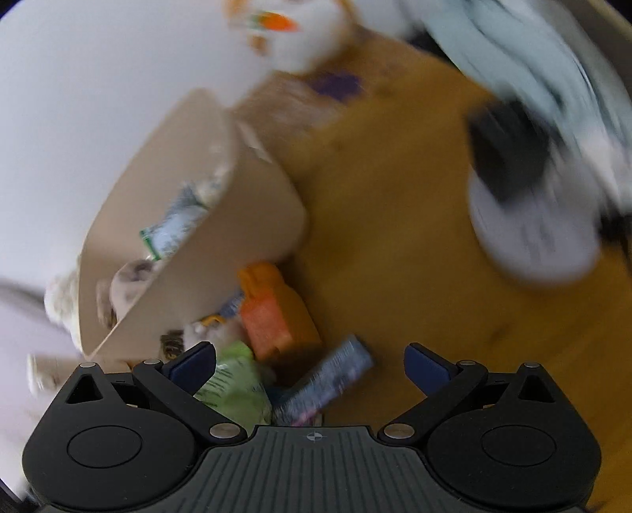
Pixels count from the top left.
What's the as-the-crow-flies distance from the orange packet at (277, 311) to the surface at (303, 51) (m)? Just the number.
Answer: 0.295
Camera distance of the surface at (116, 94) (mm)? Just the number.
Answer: 290
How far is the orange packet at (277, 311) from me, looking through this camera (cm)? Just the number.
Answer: 21.4
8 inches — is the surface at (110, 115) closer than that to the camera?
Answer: Nope
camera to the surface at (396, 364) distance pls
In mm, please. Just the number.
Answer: 203
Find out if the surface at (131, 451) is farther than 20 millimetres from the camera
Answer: Yep
